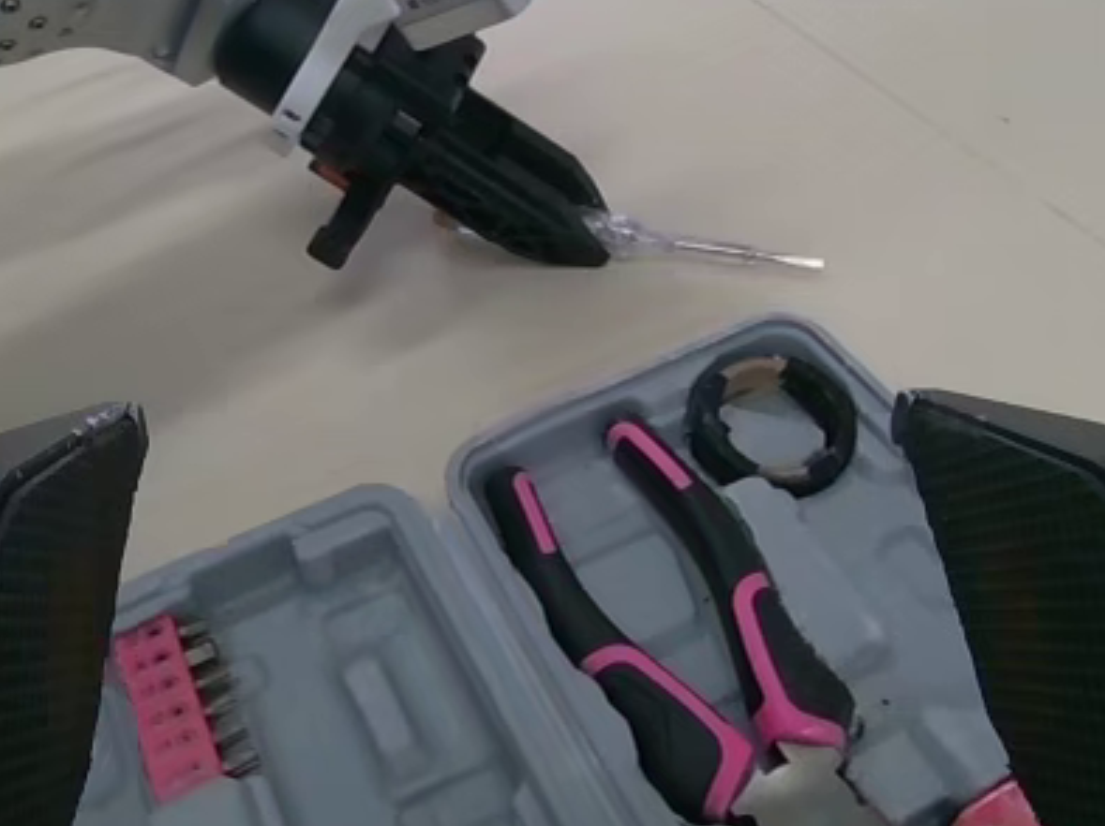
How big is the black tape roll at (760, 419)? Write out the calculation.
Actual size ≈ 4.6 cm
Opposite edges: (687, 406), (856, 437)
Size in pixels = √((856 − 687)² + (437 − 406)²) = 172 px
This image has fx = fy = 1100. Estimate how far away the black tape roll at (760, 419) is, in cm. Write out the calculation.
Depth = focal length × actual size ÷ size in pixels = 1100 × 4.6 ÷ 172 = 29.4 cm
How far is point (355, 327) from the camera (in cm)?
36.9
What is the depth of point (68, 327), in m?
0.384
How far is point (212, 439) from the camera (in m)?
0.342
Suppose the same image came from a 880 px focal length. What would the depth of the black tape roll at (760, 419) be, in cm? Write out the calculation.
Depth = focal length × actual size ÷ size in pixels = 880 × 4.6 ÷ 172 = 23.5 cm
